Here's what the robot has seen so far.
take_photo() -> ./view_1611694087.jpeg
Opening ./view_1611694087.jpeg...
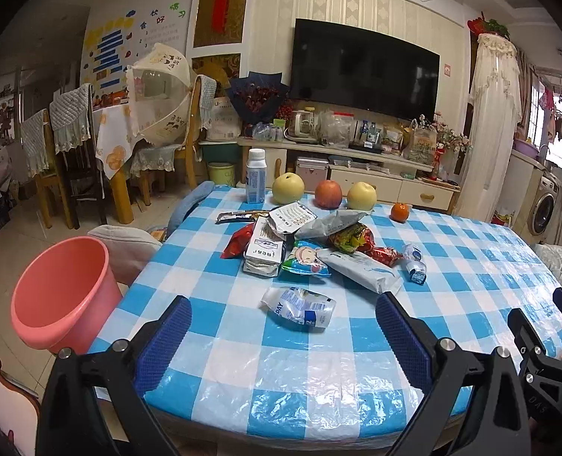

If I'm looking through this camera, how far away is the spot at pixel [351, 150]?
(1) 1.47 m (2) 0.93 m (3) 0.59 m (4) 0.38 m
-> (1)
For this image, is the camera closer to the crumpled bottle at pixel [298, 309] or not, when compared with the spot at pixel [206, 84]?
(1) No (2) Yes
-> (2)
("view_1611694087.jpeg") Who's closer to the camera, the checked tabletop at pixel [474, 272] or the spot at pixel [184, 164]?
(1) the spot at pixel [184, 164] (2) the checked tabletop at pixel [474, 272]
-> (2)
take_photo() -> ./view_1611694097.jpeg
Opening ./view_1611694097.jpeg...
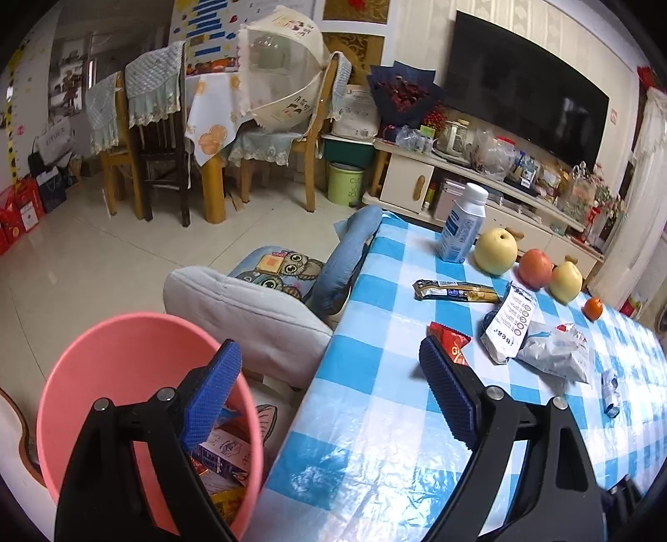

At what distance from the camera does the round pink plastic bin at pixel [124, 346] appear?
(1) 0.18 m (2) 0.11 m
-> (1)
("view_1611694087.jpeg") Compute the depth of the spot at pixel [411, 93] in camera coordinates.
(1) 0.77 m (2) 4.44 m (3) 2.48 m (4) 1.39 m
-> (4)
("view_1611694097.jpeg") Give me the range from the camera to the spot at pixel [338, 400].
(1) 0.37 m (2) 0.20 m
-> (2)
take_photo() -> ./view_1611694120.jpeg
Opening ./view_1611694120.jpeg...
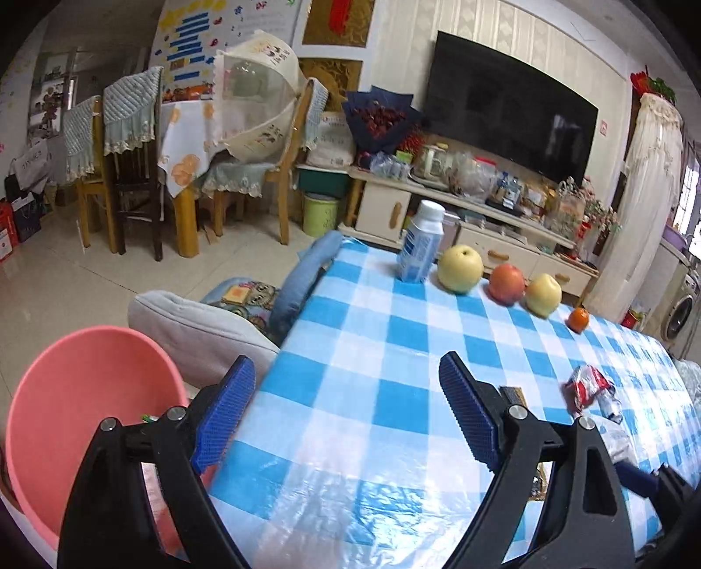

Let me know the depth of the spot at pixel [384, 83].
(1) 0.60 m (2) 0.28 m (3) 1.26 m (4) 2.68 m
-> (3)
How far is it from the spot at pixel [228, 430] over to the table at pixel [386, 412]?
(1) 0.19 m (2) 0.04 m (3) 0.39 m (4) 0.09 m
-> (1)
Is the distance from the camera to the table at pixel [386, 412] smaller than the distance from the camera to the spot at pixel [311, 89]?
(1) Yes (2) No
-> (1)
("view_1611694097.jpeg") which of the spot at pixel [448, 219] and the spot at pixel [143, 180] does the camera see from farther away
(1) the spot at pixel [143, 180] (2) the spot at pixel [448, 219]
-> (1)
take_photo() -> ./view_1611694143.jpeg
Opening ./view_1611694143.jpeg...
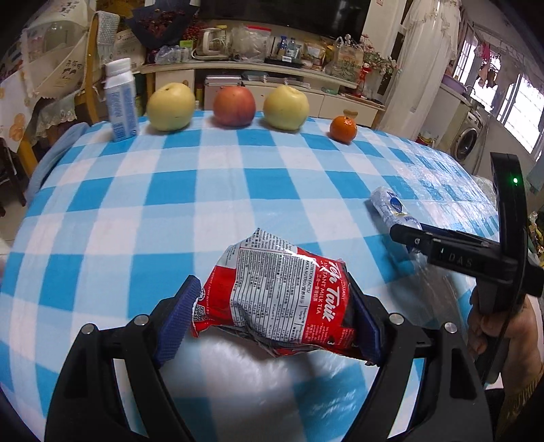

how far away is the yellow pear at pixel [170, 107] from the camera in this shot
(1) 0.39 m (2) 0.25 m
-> (2)
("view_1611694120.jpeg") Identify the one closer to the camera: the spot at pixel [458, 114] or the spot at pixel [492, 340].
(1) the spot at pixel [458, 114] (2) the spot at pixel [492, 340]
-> (2)
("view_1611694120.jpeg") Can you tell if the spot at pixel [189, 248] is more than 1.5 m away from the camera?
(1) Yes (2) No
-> (2)
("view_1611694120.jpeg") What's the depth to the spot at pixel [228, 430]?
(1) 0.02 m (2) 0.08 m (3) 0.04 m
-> (2)
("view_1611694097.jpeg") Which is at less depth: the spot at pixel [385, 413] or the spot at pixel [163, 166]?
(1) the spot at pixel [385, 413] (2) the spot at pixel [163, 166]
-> (1)
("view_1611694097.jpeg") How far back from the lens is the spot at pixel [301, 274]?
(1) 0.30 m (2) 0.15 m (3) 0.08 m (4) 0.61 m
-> (4)
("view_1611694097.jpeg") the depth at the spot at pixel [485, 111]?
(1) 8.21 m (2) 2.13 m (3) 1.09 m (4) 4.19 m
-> (3)
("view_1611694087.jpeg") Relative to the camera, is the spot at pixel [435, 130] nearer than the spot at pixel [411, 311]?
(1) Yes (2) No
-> (2)
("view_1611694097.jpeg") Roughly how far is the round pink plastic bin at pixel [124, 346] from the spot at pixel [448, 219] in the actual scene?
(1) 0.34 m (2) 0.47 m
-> (2)
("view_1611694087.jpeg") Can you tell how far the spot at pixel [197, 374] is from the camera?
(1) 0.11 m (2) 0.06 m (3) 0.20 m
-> (3)
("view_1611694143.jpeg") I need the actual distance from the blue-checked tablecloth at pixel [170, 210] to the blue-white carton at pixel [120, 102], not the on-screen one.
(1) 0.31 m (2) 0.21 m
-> (2)
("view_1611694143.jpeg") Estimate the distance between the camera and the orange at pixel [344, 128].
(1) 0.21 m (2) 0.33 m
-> (2)
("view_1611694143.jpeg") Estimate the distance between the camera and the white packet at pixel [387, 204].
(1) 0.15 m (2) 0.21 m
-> (2)
